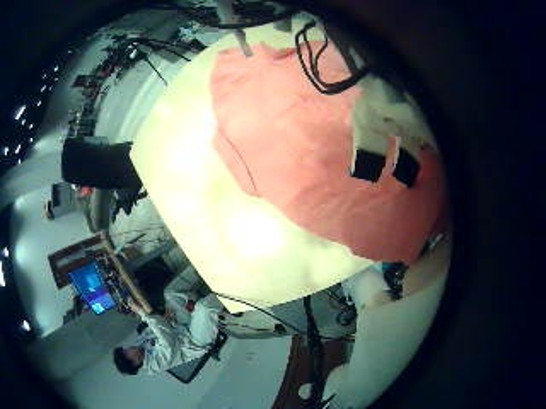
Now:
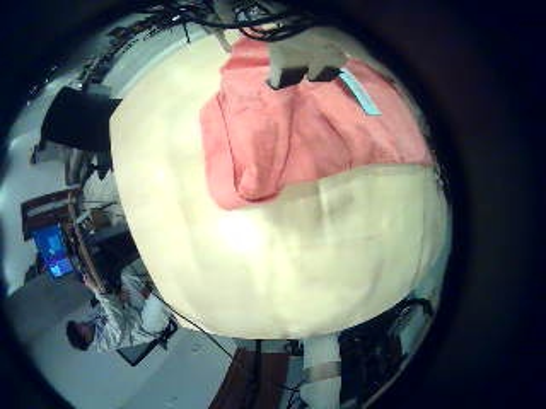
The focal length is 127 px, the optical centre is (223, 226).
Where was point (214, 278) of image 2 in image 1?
[247, 239]
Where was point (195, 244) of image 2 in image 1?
[226, 216]
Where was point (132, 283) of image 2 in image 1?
[176, 300]
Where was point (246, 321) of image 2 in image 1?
[286, 275]
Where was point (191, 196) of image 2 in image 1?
[214, 182]
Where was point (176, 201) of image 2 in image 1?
[204, 190]
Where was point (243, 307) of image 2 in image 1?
[278, 259]
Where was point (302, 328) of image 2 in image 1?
[339, 265]
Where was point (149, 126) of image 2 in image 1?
[169, 149]
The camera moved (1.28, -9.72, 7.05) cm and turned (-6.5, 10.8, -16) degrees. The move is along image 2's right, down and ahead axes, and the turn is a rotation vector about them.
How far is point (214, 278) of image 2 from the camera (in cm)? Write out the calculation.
Match in image 1: (247, 239)
Lens distortion: small
Without the rotation = (247, 239) rotated by (6.5, -10.8, 16) degrees = (221, 227)
Parallax in y = 227 - 278 = -51 px
Pixels from centre = 227 - 226 = 1 px
Depth = (focal length * move down - pixels from centre * move ahead) / parallax = (127 * (-9.72) - 1 * 7.05) / (-51) = (-1234.44 - 7.05) / (-51) = -1241.49 / (-51) = 24.3 cm
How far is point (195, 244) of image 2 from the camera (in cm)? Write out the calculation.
Match in image 1: (226, 216)
Lens distortion: small
Without the rotation = (226, 216) rotated by (6.5, -10.8, 16) degrees = (207, 199)
Parallax in y = 199 - 244 = -45 px
Pixels from centre = 199 - 226 = -27 px
Depth = (focal length * move down - pixels from centre * move ahead) / parallax = (127 * (-9.72) - (-27) * 7.05) / (-45) = (-1234.44 - (-190.35)) / (-45) = -1044.09 / (-45) = 23.2 cm
